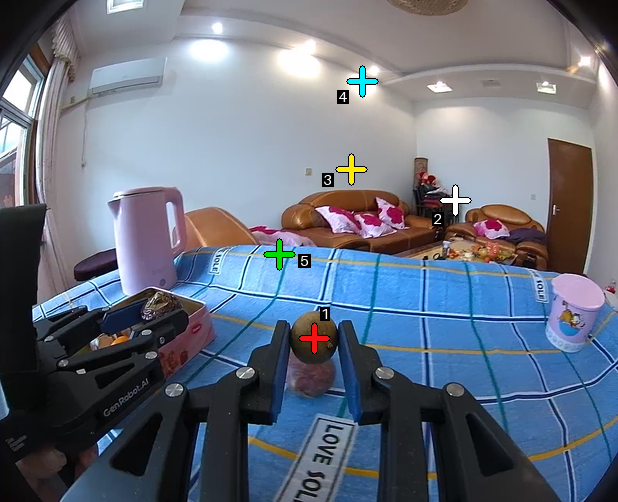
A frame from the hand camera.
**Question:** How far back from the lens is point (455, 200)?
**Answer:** 3.28 m

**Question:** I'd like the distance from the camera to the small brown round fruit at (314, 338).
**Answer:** 0.11 m

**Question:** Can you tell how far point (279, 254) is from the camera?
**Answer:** 0.43 m

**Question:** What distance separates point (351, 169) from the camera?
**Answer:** 3.01 m

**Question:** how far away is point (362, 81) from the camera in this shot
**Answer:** 2.77 m

